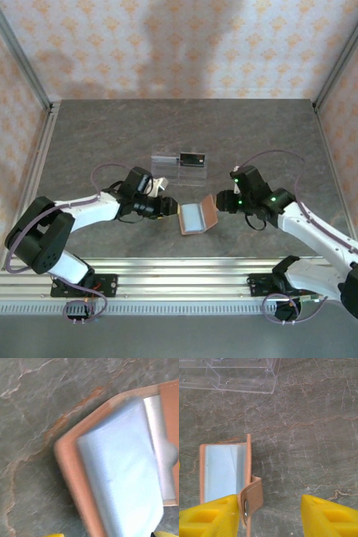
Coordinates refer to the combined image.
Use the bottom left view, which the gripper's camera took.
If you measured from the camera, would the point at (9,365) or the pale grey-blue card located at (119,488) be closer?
The point at (9,365) is the nearer one.
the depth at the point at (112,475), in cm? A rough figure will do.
12 centimeters or so.
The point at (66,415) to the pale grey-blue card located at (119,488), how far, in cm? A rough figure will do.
That's roughly 5 centimeters.
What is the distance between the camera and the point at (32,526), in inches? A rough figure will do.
The camera is 5 inches from the point at (32,526).
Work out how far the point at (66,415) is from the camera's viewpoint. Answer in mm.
The camera is 130 millimeters from the point at (66,415).
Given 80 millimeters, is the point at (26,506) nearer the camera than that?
no
